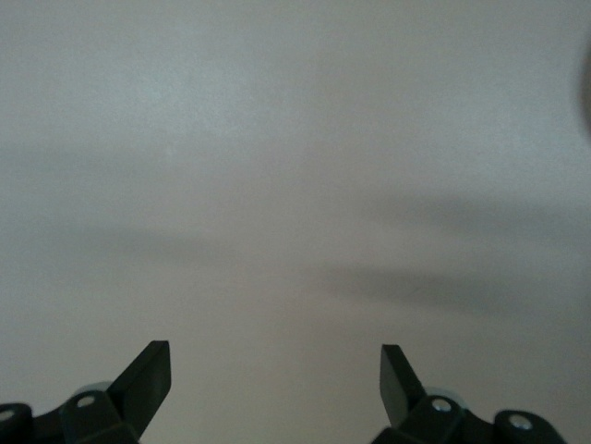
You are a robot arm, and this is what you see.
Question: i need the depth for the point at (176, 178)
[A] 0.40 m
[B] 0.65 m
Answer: A

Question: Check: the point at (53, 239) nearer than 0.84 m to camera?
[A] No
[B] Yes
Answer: B

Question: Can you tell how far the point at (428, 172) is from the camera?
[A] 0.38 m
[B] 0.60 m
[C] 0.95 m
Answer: A

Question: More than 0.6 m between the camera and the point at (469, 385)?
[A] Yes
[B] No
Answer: B

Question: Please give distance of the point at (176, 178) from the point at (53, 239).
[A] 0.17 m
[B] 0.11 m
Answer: A

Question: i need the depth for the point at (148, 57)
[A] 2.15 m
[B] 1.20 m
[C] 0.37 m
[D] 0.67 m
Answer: C

